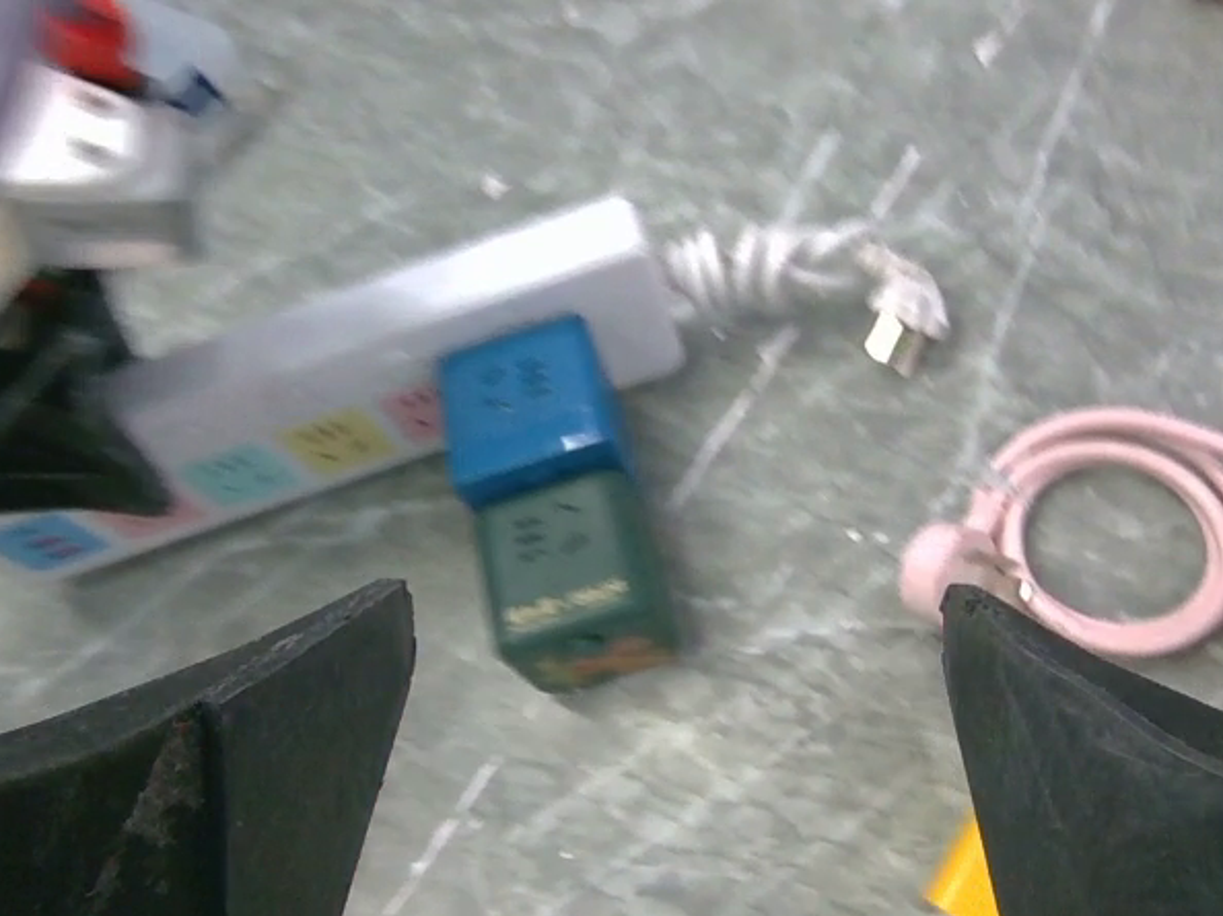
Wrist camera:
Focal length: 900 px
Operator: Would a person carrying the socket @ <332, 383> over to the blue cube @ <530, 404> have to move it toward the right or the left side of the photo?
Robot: right
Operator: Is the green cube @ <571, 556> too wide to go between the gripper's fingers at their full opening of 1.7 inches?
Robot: yes
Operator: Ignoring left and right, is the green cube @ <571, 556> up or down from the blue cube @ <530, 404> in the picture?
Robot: down
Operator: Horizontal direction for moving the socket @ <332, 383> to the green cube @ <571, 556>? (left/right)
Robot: right
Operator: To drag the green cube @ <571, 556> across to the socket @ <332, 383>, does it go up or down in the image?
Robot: up
